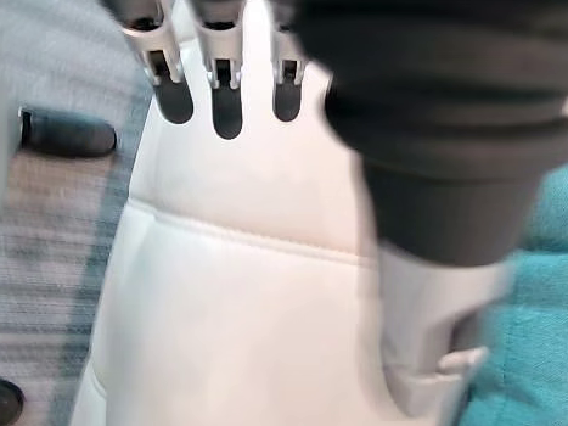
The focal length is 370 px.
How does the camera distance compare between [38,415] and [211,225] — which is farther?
[38,415]

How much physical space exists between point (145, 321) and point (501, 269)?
0.27 metres

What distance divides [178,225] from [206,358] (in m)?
0.10

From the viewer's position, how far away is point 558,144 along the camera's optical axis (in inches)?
2.54

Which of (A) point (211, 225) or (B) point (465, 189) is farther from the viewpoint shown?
(A) point (211, 225)

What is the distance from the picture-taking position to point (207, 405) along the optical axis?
24.6 cm

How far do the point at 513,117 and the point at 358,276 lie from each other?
0.18 metres

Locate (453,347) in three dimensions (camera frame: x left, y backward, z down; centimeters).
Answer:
(-4.1, -9.1, 3.3)

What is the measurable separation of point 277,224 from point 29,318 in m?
0.45

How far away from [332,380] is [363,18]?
21.9cm

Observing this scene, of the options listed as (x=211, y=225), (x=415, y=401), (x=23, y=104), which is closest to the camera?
(x=415, y=401)

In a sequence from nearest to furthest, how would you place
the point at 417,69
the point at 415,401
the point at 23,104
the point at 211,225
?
1. the point at 417,69
2. the point at 415,401
3. the point at 211,225
4. the point at 23,104

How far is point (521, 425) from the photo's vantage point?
0.30m

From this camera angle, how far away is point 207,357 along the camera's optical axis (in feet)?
0.83

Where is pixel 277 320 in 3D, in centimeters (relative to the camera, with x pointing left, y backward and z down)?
(0.4, -23.5, 6.7)

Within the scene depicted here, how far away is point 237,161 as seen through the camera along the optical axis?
0.882ft

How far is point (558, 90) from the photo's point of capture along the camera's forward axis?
5.9cm

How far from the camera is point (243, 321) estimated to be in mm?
241

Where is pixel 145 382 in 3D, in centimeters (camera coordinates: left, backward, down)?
(10.4, -28.5, 12.7)

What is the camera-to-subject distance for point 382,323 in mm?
100

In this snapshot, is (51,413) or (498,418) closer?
(498,418)

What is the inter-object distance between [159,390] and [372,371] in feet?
0.50

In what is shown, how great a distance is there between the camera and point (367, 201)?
0.288 feet
